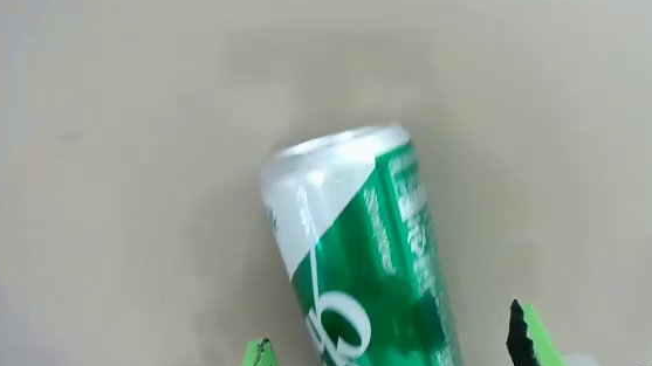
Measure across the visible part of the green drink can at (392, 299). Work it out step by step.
True size ≈ 4.7 cm
Edges: (305, 320), (444, 288)
Size in the image = √((444 - 305)² + (320 - 288)²) = 143 px
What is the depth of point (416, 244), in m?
0.13
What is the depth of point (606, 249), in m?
0.20
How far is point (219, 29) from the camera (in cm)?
14.6
